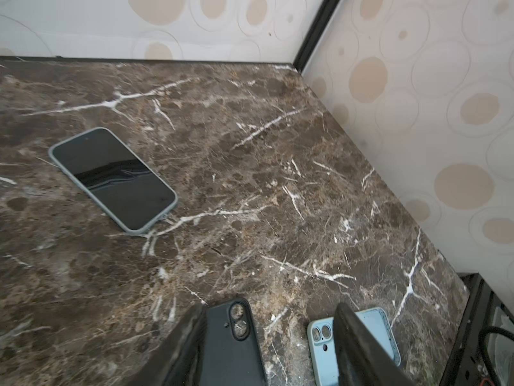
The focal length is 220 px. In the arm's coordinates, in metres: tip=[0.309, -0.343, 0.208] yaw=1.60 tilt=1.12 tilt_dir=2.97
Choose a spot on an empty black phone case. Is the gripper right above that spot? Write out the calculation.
Empty black phone case: pixel (231, 341)
Where the gripper would land: (200, 342)
Offset right in the picture ≈ 0.034 m
Offset up in the picture ≈ 0.001 m
Picture right, in the arm's axes = (cos(yaw), sin(yaw)) = (cos(1.60), sin(1.60)) = (-0.029, 1.000)
Picture up, in the arm's axes = (-sin(yaw), cos(yaw)) = (-1.000, -0.029)
Move = offset right × picture right + offset up × picture up = 0.034 × (-0.029, 1.000) + 0.001 × (-1.000, -0.029) = (-0.002, 0.034) m
New position = tip + move = (0.309, -0.343) + (-0.002, 0.034) = (0.307, -0.309) m
Distance to move = √((-0.002)² + 0.034²) = 0.034 m
Lined up (within 0.02 m)? 0.034 ≥ 0.02, so no
